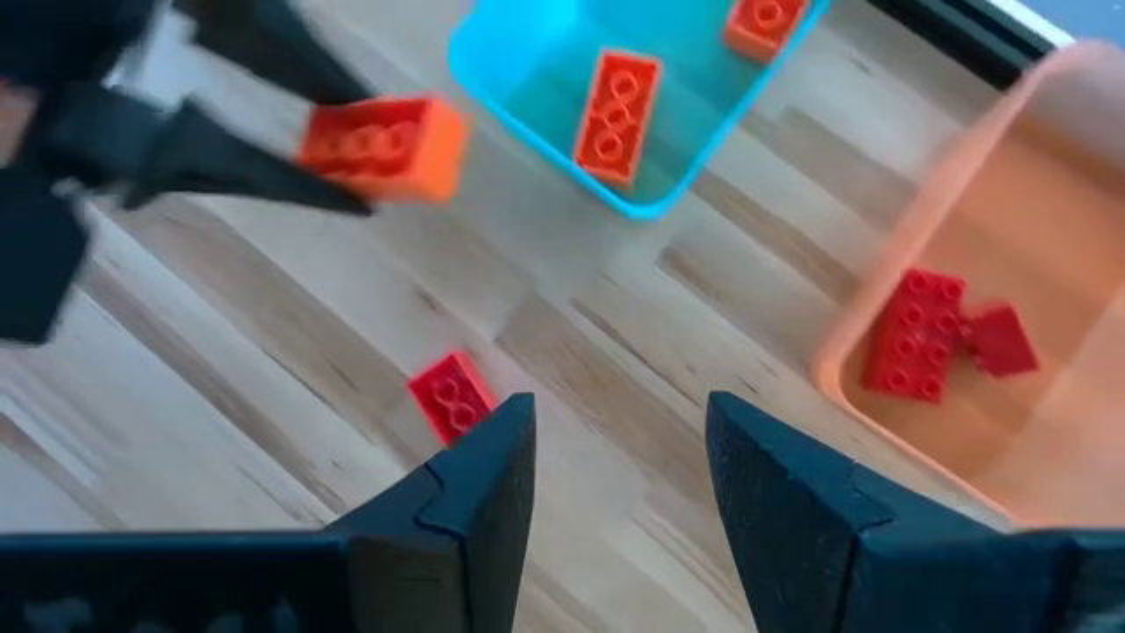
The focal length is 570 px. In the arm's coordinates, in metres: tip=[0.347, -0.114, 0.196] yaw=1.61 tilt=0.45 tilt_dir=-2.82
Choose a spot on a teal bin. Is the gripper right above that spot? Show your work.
Teal bin: pixel (529, 43)
Spot straight below the gripper: (643, 378)
Offset right in the picture ≈ -0.062 m
Offset up in the picture ≈ 0.185 m
Picture right, in the arm's axes = (cos(yaw), sin(yaw)) = (cos(1.61), sin(1.61)) = (-0.039, 0.999)
Picture up, in the arm's axes = (-sin(yaw), cos(yaw)) = (-0.999, -0.039)
Move = offset right · picture right + offset up · picture up = -0.062 · (-0.039, 0.999) + 0.185 · (-0.999, -0.039) = (-0.182, -0.069) m
Goal = tip + move = (0.347, -0.114) + (-0.182, -0.069) = (0.165, -0.183) m
Distance to move = √((-0.182)² + (-0.069)²) = 0.195 m
Lined up (within 0.02 m)? 0.195 ≥ 0.02, so no
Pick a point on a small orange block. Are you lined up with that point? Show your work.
Small orange block: pixel (384, 146)
Spot straight below the gripper: (643, 378)
Offset right in the picture ≈ -0.088 m
Offset up in the picture ≈ 0.084 m
Picture right, in the arm's axes = (cos(yaw), sin(yaw)) = (cos(1.61), sin(1.61)) = (-0.039, 0.999)
Picture up, in the arm's axes = (-sin(yaw), cos(yaw)) = (-0.999, -0.039)
Move = offset right · picture right + offset up · picture up = -0.088 · (-0.039, 0.999) + 0.084 · (-0.999, -0.039) = (-0.080, -0.091) m
Goal = tip + move = (0.347, -0.114) + (-0.080, -0.091) = (0.267, -0.205) m
Distance to move = √((-0.080)² + (-0.091)²) = 0.121 m
Lined up (within 0.02 m)? 0.121 ≥ 0.02, so no
